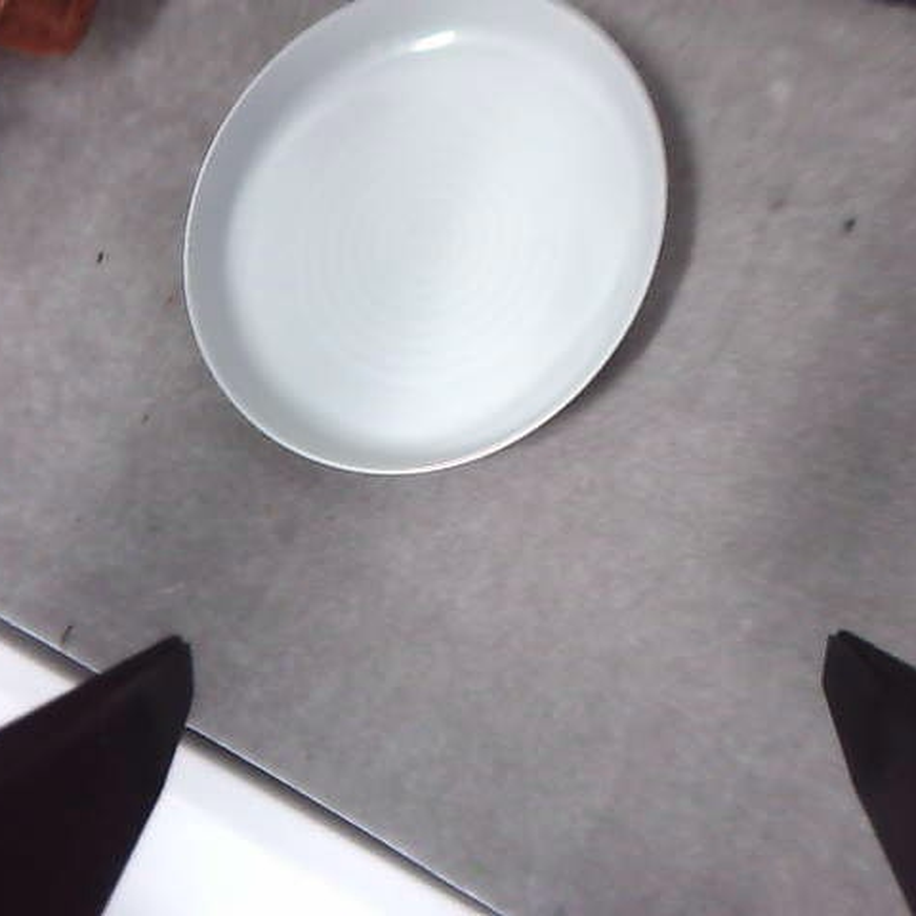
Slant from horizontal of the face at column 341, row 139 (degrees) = 2
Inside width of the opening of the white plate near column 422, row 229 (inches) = 6.9
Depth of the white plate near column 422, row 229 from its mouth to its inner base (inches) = 0.6
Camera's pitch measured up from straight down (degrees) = 21
